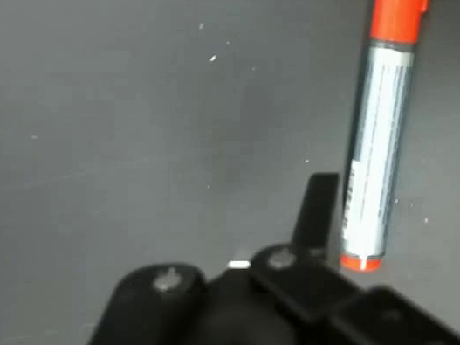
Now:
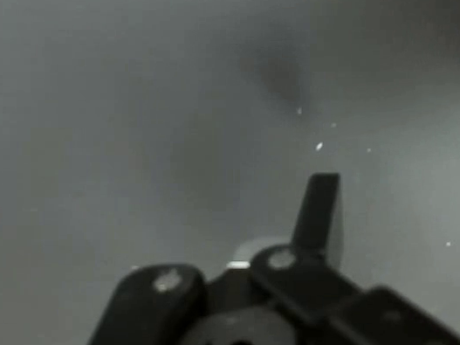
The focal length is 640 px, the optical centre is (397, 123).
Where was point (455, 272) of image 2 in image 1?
hidden
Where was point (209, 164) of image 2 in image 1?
[118, 51]
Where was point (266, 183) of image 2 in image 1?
[163, 77]
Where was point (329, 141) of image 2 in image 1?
[222, 52]
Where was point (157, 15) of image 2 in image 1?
out of view
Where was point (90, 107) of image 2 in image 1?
out of view
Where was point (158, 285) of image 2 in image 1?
on the gripper
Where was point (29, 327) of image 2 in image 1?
out of view
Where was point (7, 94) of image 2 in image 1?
out of view
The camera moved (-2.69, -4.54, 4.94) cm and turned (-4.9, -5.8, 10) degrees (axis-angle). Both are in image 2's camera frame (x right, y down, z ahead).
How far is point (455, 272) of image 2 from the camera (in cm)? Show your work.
Match in image 1: hidden, so can't triangulate
Depth ≈ 22.2 cm
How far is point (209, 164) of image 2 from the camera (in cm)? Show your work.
Match in image 1: (118, 51)
Lens distortion: small
Corrected for the turn = (118, 51) rotated by (4.9, 5.8, -10) degrees = (177, 42)
Shift in y = 42 - 164 = -122 px
Pixels from centre = 42 - 123 = -81 px
Depth = (focal length * move down - pixels from centre * move ahead) / shift = (640 * (-4.54) - (-81) * 4.94) / (-122) = (-2905.6 - (-400.14)) / (-122) = -2505.46 / (-122) = 20.5 cm
